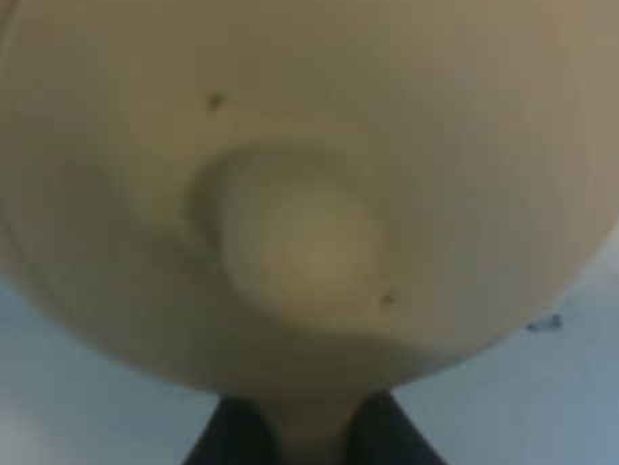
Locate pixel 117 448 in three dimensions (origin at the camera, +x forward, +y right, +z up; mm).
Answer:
(227, -53, -59)

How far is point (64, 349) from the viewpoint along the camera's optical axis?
20.2cm

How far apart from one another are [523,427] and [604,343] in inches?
1.34

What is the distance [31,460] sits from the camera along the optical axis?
22.9cm

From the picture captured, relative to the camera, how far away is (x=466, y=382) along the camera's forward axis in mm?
213

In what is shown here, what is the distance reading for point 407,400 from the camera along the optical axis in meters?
0.217

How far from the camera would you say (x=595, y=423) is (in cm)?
22.4

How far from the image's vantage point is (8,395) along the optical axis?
212 millimetres

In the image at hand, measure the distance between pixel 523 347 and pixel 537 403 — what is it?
21mm

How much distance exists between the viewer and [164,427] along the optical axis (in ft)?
0.725

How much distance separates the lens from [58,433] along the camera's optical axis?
8.76 inches

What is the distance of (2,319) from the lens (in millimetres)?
195

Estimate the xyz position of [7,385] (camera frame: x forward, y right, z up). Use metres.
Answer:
(0.210, -0.077, -0.039)

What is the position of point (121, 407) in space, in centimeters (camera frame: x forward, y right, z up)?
(21.7, -4.9, -4.6)

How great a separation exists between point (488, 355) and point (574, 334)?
2.1 centimetres
